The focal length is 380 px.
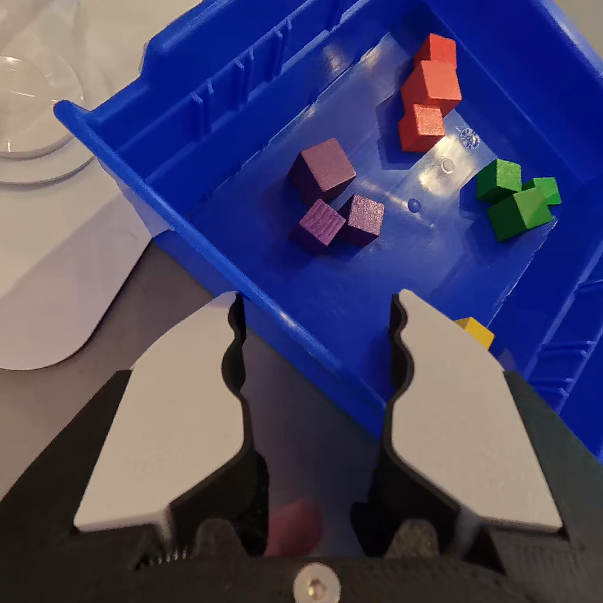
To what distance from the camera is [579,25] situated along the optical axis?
338 millimetres

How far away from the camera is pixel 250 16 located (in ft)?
0.467

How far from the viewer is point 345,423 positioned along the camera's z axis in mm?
217

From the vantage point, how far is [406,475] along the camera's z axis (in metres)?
0.065

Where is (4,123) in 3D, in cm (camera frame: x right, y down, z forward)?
(-13.7, -8.1, 19.0)

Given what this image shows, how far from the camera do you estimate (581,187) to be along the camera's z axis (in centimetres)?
29.1

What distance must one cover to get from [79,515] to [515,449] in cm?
7.6

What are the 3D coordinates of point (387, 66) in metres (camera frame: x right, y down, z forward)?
(0.059, -0.156, 0.267)

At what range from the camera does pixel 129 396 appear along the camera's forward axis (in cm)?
8.3

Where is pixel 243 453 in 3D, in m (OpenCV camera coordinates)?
(-0.011, 0.028, 0.070)

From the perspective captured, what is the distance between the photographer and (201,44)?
0.433ft

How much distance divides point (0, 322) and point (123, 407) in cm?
14.1

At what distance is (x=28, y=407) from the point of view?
17.9 centimetres

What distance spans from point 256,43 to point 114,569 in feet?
0.561

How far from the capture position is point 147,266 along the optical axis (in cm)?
20.6
